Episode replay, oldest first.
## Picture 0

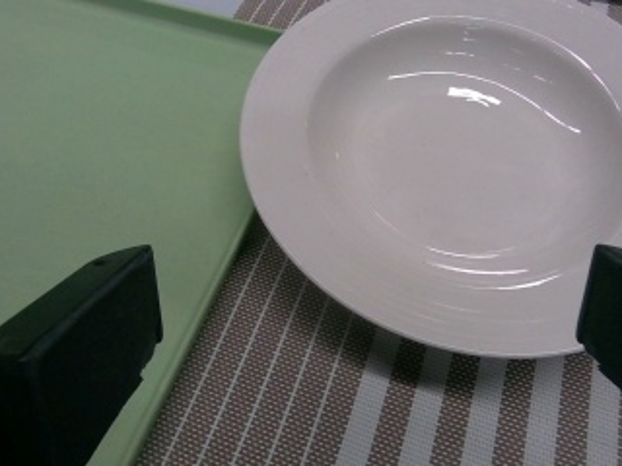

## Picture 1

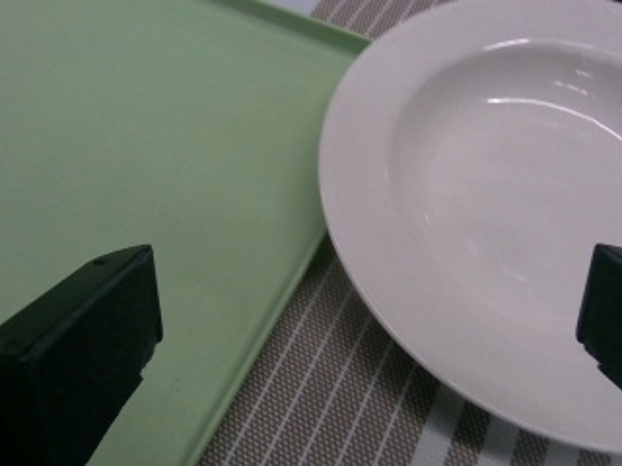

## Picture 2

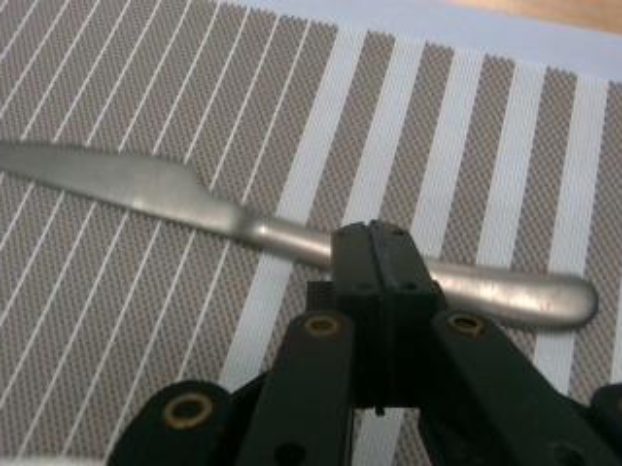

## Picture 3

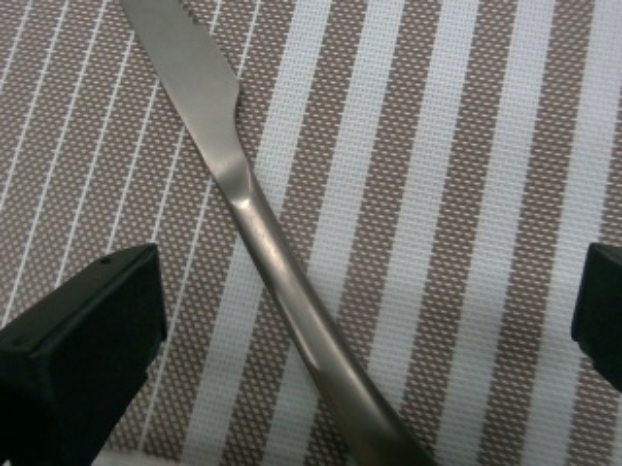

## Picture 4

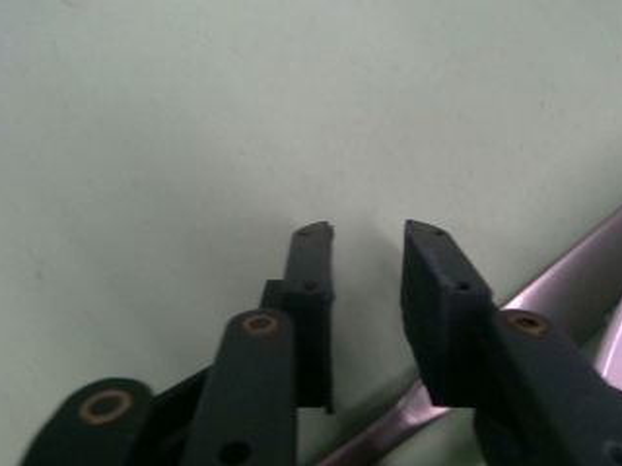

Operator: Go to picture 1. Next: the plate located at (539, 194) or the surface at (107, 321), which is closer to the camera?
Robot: Pretty sure it's the surface at (107, 321).
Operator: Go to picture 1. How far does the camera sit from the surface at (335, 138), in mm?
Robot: It's roughly 184 mm from the lens.
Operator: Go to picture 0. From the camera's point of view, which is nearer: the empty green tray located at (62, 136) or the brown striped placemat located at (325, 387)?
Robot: The brown striped placemat is in front.
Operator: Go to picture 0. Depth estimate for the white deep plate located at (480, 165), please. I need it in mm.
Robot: 216 mm or so.
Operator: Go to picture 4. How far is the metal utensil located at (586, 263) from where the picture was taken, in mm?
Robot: 116 mm from the camera.
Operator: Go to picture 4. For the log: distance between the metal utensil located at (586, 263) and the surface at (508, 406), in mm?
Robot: Around 76 mm, point to point.
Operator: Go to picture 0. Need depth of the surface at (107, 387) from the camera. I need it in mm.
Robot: Around 72 mm.
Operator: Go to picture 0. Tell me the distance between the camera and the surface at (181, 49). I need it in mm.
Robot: That's 268 mm.
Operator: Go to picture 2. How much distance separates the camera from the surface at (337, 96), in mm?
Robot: Maybe 155 mm.
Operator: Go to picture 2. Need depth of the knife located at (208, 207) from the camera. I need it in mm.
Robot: Maybe 145 mm.
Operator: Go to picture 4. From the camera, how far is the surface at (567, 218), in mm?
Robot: Approximately 119 mm.
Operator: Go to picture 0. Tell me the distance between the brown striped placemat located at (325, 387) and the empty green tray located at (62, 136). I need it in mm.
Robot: Roughly 199 mm in a straight line.
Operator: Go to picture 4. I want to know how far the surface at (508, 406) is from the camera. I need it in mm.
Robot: 60 mm.
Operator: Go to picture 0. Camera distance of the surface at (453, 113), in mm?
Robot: Maybe 230 mm.
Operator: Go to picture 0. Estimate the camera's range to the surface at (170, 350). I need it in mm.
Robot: Approximately 185 mm.
